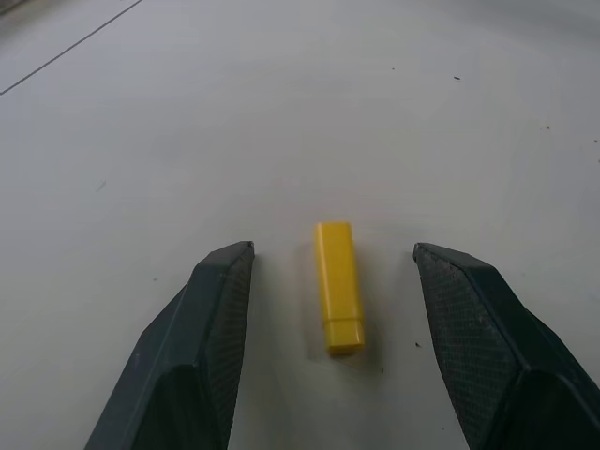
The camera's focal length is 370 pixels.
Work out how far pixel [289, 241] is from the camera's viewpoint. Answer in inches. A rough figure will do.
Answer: The camera is 4 in from pixel [289, 241].
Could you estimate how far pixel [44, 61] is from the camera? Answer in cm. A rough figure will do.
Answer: It's about 15 cm away.
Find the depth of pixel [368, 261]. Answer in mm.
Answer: About 102 mm.
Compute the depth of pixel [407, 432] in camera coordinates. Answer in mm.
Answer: It's roughly 81 mm from the lens.
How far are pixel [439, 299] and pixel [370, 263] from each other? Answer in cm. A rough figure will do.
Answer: That's roughly 2 cm.
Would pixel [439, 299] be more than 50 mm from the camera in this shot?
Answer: yes
